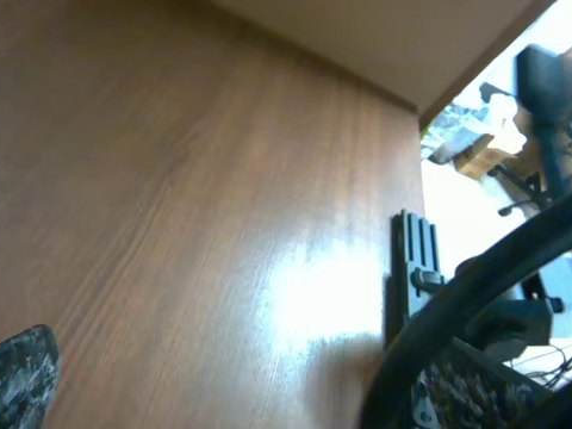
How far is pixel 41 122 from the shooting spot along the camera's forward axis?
1.435 feet

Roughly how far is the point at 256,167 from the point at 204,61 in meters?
0.231

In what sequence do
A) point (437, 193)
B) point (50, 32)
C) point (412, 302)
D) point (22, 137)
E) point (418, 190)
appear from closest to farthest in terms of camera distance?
point (22, 137)
point (412, 302)
point (50, 32)
point (418, 190)
point (437, 193)

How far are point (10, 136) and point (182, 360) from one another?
318 mm

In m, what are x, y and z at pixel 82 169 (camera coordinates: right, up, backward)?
(-0.235, 0.052, -0.426)

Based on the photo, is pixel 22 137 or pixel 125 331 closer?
pixel 125 331

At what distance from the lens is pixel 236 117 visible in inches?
23.25

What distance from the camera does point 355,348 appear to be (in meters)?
0.451

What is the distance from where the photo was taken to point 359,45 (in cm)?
78.9

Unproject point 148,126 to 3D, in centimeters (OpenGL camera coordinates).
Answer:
(-18.5, 11.8, -50.5)

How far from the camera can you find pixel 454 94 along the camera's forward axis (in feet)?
2.643

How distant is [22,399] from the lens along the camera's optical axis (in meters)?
0.075

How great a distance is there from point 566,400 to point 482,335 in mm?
334

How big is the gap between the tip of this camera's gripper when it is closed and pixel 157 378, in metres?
0.292

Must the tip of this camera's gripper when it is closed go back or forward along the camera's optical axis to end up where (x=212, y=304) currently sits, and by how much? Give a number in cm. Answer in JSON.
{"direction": "forward", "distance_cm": 31.0}

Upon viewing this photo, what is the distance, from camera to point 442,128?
2.318 meters

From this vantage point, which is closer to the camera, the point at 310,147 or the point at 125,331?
the point at 125,331

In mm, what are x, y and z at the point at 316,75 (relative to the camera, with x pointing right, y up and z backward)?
(57, 270, -761)

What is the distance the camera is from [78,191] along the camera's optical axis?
0.409 m

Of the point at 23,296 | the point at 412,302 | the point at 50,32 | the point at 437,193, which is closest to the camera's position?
the point at 23,296

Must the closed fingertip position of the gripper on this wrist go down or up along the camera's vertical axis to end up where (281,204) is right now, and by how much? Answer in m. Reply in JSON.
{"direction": "up", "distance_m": 0.048}

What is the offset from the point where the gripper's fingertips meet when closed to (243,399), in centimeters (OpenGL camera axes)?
(-3.1, -14.2, -26.9)

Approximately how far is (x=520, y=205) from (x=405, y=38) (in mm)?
2370

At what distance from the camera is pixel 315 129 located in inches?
25.92

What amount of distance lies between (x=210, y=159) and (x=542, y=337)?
40.7 cm

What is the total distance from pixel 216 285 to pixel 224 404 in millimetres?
120

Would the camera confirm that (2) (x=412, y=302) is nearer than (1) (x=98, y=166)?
No
